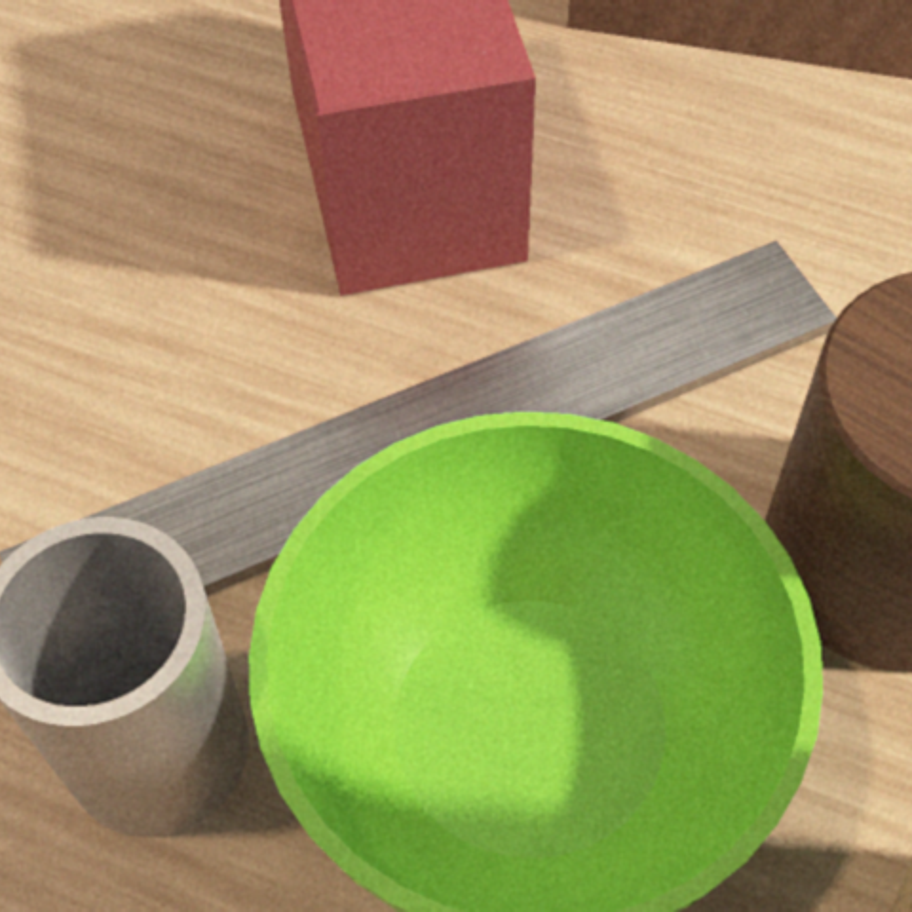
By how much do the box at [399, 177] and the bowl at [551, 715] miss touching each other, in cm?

6.3

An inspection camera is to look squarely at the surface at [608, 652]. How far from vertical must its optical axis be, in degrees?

0

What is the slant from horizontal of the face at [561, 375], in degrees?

0

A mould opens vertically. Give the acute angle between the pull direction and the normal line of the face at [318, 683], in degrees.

59

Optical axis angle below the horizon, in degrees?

58

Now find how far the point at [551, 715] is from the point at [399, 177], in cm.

11.5

